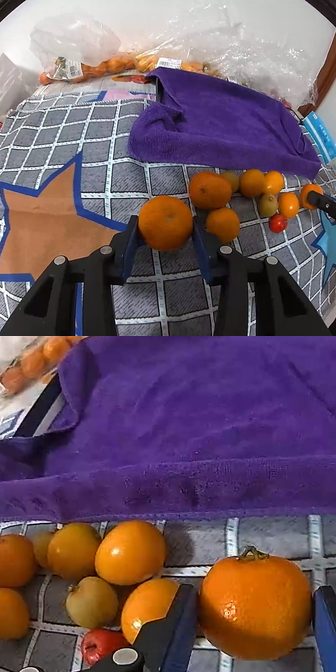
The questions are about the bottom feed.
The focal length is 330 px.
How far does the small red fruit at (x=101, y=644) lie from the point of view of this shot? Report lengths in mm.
Around 148 mm.

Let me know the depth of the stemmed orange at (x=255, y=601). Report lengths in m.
Somewhere near 0.098 m.

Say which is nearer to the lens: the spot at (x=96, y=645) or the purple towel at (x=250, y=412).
I'd say the spot at (x=96, y=645).

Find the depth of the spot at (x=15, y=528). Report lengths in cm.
25.3 cm or so.

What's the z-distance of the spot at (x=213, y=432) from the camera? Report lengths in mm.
Roughly 210 mm from the viewpoint.

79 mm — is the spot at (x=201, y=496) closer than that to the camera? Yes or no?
No.

